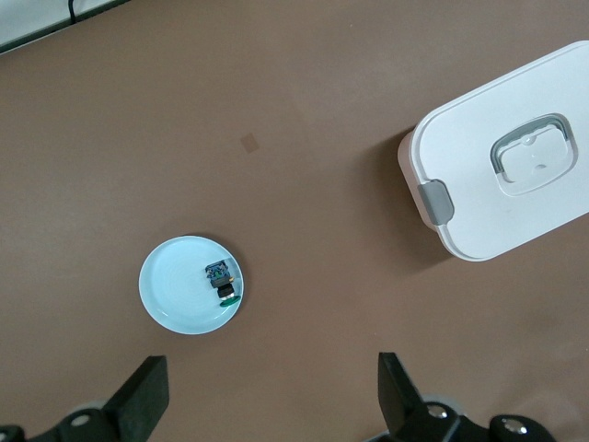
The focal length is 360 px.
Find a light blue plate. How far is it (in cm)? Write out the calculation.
Position in the image: (179, 296)
Edge pixels: (191, 236), (191, 333)
Size in pixels = 333 - 236 = 97 px
Physical size: about 18.2 cm
Distance = focal length * physical size / size in pixels = 360 * 18.2 / 97 = 67.5 cm
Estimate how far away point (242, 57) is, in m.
0.605
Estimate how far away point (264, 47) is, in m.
0.605
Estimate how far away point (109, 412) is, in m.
0.111
